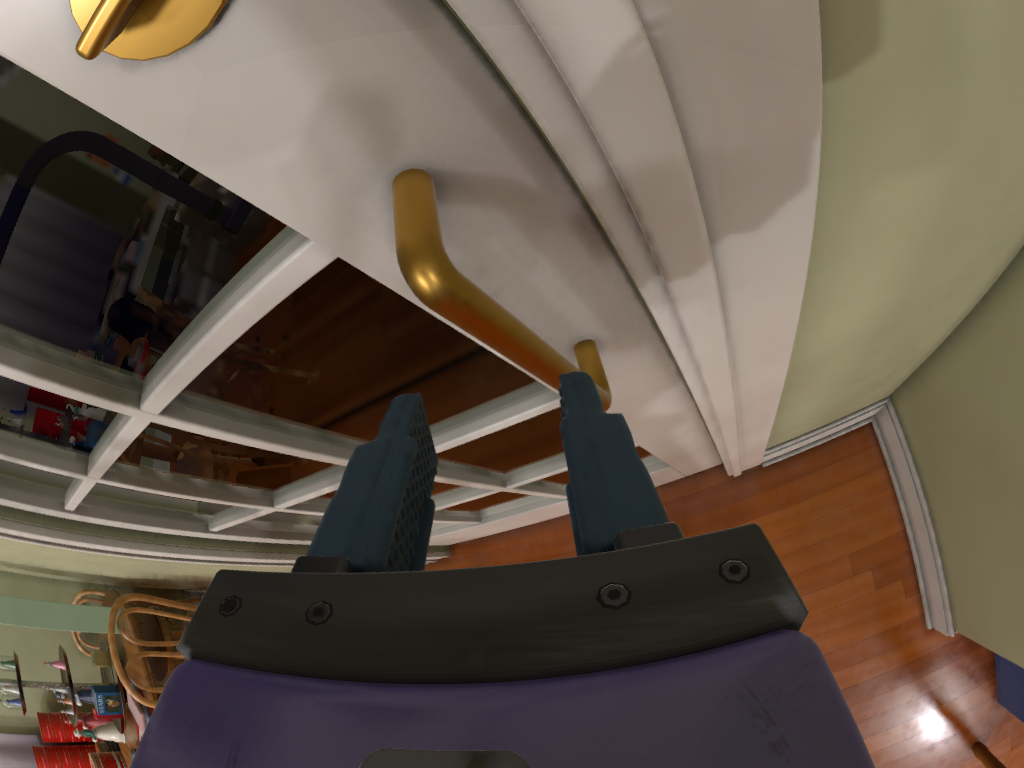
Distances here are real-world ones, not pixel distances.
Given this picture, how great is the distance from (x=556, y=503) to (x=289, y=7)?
38.52 inches

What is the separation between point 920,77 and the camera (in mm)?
100

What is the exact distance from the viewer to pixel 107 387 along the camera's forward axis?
0.780 feet

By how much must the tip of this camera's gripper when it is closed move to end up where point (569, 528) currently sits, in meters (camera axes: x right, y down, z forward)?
(0.164, 0.386, 1.056)

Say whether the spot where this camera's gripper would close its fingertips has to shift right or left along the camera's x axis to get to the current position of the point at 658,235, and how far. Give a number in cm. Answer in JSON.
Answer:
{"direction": "right", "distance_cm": 5.6}

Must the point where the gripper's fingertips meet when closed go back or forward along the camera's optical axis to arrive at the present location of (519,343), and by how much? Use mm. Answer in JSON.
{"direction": "forward", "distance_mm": 26}

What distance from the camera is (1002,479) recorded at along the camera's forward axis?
0.38 m

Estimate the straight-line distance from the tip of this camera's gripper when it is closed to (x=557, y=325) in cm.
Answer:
13.6

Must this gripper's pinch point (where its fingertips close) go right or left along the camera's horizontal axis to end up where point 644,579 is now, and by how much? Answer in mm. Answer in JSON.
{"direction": "right", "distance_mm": 24}

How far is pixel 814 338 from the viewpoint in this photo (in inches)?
13.30

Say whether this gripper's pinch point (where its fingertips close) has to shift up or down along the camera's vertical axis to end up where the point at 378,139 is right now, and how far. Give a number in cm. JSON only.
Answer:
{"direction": "up", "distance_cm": 9.5}

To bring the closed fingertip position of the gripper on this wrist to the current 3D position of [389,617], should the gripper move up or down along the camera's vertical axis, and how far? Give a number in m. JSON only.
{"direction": "down", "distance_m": 0.021}

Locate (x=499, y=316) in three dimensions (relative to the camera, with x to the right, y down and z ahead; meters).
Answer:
(-0.005, -0.024, 0.164)

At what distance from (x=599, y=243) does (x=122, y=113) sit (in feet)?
0.68

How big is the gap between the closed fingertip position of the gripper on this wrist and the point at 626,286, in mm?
138

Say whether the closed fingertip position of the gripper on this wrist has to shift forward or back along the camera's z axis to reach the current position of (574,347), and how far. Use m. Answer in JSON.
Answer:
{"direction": "forward", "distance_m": 0.151}

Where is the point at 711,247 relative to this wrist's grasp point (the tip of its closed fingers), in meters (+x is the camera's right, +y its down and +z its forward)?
(0.088, -0.068, 0.017)

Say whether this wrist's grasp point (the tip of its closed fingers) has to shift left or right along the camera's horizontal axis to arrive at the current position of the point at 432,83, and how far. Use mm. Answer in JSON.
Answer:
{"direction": "left", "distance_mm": 19}

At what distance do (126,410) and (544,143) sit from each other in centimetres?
33.2

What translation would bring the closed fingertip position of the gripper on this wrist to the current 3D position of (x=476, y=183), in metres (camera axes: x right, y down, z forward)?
(-0.008, -0.089, 0.010)
